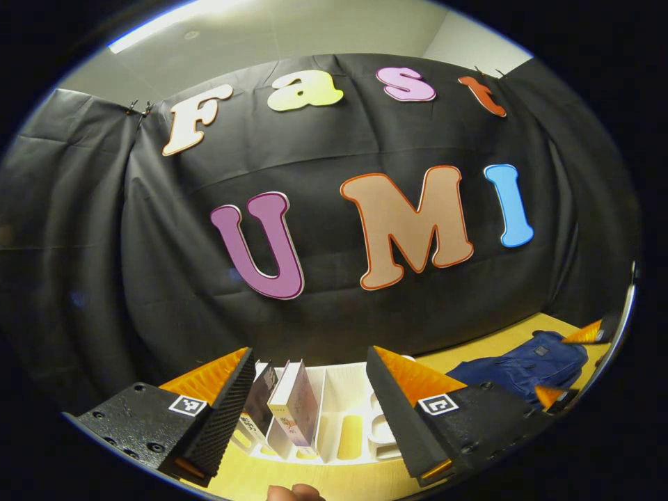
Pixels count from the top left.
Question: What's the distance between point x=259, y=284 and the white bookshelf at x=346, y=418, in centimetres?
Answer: 46.1

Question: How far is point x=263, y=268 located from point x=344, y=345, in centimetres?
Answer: 33.5

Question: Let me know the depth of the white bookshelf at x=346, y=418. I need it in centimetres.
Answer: 36.3

